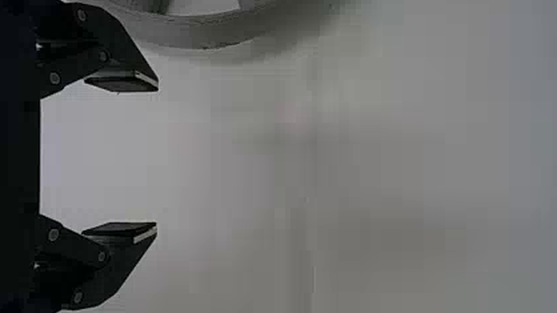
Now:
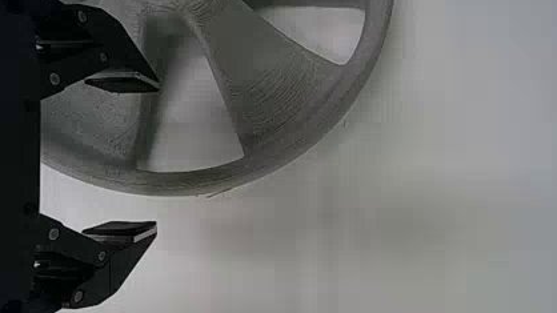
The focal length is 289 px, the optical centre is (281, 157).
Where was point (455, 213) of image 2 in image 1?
[423, 89]
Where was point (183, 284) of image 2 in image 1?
[187, 137]
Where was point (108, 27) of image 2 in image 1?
on the gripper
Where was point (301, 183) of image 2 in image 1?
[292, 56]
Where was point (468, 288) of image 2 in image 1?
[432, 153]
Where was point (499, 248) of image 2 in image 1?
[460, 121]
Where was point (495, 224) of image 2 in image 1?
[457, 100]
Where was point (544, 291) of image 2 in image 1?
[495, 159]
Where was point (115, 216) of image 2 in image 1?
hidden
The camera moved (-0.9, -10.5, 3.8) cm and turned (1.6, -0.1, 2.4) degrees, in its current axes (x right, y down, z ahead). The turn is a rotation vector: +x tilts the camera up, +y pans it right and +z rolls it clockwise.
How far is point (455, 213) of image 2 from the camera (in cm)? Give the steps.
In image 1: (423, 89)
Lens distortion: small
Without the rotation = (423, 89) rotated by (-1.6, 0.1, -2.4) degrees = (420, 92)
Shift in y = 92 - 213 = -121 px
Pixels from centre = 92 - 157 = -65 px
Depth = (focal length * move down - pixels from centre * move ahead) / shift = (289 * (-10.5) - (-65) * 3.8) / (-121) = (-3034.5 - (-247)) / (-121) = -2787.5 / (-121) = 23.0 cm
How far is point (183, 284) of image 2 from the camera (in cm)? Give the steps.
In image 1: (187, 137)
Lens distortion: small
Without the rotation = (187, 137) rotated by (-1.6, 0.1, -2.4) degrees = (187, 149)
Shift in y = 149 - 284 = -135 px
Pixels from centre = 149 - 157 = -8 px
Depth = (focal length * move down - pixels from centre * move ahead) / shift = (289 * (-10.5) - (-8) * 3.8) / (-135) = (-3034.5 - (-30.4)) / (-135) = -3004.1 / (-135) = 22.3 cm
